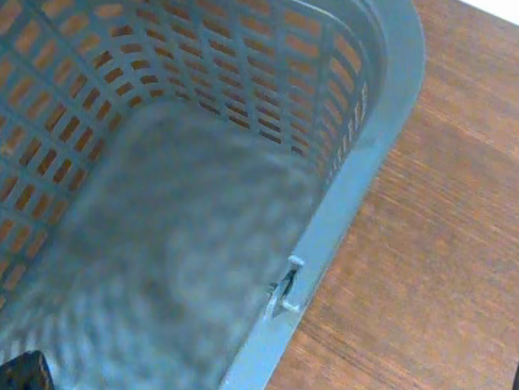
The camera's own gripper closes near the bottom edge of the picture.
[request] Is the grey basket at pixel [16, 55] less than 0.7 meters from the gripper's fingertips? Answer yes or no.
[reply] Yes.
